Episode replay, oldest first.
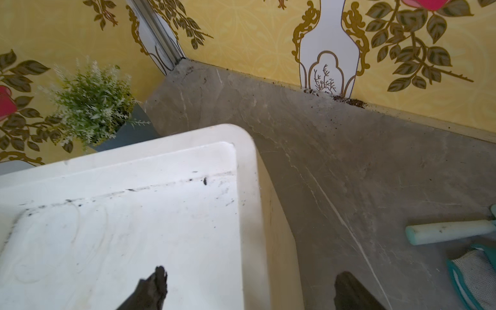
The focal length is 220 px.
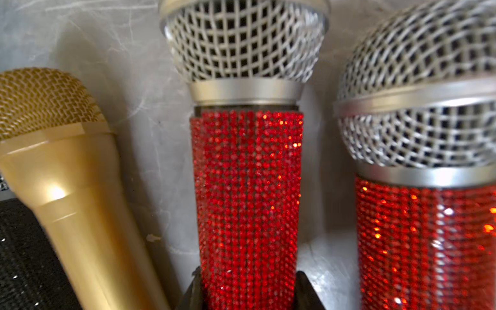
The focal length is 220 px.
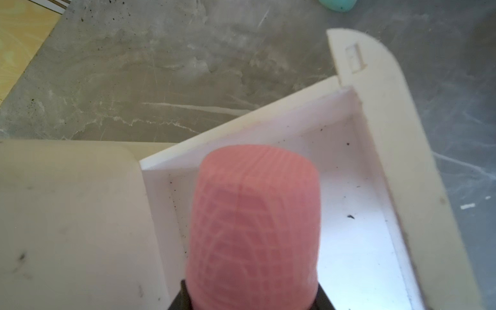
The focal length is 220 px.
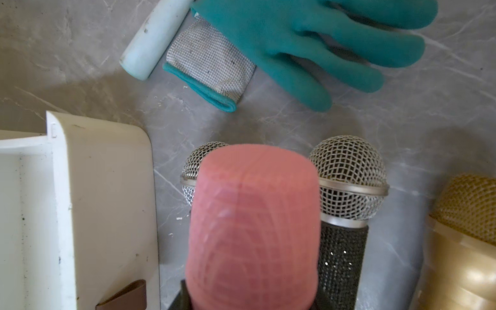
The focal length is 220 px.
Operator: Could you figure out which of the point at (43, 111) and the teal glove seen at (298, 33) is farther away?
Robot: The point at (43, 111)
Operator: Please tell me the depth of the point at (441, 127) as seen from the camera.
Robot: Approximately 14.7 centimetres
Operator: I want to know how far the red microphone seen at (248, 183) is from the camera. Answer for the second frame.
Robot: Approximately 6.5 centimetres
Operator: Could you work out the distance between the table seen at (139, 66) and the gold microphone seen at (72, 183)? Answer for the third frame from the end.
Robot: Approximately 6.6 centimetres
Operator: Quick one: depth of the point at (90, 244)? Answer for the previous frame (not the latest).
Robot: Approximately 8.8 centimetres
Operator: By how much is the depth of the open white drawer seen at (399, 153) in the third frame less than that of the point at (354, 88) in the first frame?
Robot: 39.8 centimetres
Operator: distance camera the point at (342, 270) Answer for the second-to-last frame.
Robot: Approximately 14.6 centimetres
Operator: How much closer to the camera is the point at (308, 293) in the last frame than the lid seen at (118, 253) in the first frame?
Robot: 10.1 centimetres
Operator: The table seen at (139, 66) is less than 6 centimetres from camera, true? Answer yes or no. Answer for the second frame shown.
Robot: No
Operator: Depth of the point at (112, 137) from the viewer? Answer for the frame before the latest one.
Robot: Approximately 24.5 centimetres
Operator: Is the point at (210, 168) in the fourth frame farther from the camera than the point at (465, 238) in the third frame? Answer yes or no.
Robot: No
